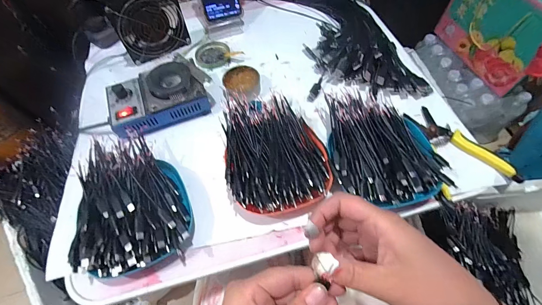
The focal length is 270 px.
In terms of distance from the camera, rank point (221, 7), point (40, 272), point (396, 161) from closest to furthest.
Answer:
1. point (396, 161)
2. point (221, 7)
3. point (40, 272)

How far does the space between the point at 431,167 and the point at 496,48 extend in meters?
0.663

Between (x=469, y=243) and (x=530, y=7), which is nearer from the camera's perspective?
(x=469, y=243)

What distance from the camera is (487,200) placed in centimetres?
61.6

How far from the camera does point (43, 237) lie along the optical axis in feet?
2.208

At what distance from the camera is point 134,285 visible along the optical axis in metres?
0.332

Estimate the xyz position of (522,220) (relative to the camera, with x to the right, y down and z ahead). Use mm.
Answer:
(643, 173, 696)

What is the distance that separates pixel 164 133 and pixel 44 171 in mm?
468

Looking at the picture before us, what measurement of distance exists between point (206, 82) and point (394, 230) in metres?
0.343

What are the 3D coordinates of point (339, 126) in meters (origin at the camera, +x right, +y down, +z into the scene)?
(0.098, -0.037, 0.388)

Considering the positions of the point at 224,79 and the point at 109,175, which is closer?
the point at 109,175

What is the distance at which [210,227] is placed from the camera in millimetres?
364

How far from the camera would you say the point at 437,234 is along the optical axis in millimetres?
562

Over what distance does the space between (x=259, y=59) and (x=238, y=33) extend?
89 millimetres

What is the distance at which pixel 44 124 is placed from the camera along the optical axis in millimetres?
717

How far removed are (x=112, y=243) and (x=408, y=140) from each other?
38.6 centimetres

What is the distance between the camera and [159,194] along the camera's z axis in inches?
13.82

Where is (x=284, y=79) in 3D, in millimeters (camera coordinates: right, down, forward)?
(24, -132, 494)

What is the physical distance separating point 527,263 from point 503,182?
19.47 inches

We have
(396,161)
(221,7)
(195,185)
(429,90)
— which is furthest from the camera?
(221,7)

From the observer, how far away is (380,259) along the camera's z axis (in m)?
0.213

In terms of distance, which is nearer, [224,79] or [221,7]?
[224,79]

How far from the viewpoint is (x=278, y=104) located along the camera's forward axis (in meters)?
0.411
